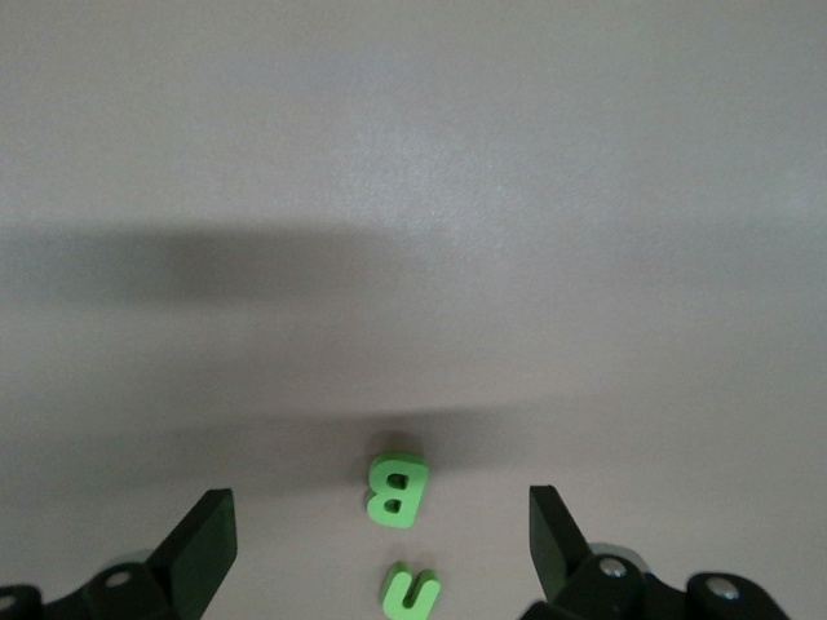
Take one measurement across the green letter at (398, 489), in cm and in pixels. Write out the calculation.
Physical span ≈ 1.9 cm
Edges: (368, 484), (421, 494)
Span in the image = √((421 − 368)² + (494 − 484)²) = 54 px
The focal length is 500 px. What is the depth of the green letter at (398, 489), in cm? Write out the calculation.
Depth = focal length × physical span ÷ span in the image = 500 × 1.9 ÷ 54 = 17.6 cm
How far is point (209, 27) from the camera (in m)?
0.151
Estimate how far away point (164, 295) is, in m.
0.159
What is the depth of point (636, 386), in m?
0.182
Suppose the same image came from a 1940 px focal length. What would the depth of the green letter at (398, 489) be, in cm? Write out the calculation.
Depth = focal length × physical span ÷ span in the image = 1940 × 1.9 ÷ 54 = 68.3 cm
